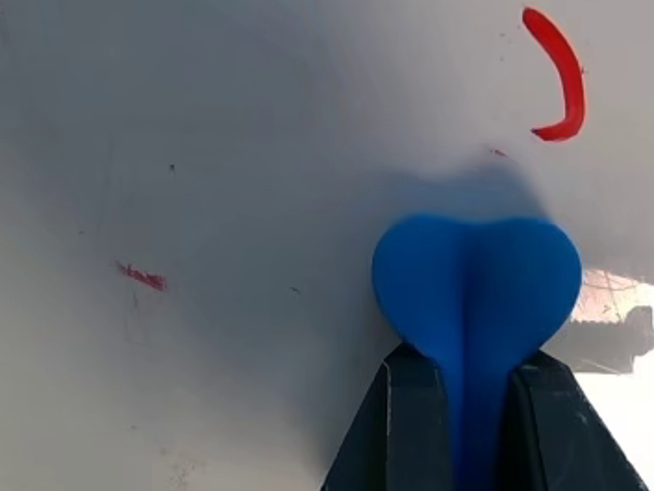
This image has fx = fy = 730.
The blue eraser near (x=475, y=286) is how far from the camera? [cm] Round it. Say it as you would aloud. Eleven centimetres.
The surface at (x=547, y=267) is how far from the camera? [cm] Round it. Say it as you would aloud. Ten centimetres.
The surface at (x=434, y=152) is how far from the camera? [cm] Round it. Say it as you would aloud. Twelve centimetres.
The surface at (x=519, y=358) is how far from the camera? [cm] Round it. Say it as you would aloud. Ten centimetres.
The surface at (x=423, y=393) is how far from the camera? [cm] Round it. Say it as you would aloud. Ten centimetres.
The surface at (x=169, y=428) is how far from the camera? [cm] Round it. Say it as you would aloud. Thirteen centimetres.
